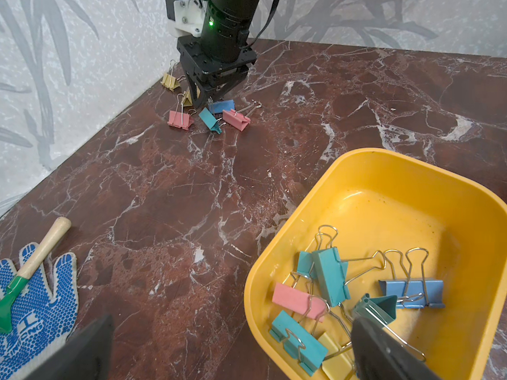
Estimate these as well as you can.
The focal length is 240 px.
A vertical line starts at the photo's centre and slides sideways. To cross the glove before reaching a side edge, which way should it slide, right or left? left
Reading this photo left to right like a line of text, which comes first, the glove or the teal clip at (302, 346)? the glove
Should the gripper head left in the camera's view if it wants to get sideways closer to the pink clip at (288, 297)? no
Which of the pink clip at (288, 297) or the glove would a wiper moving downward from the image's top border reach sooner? the pink clip
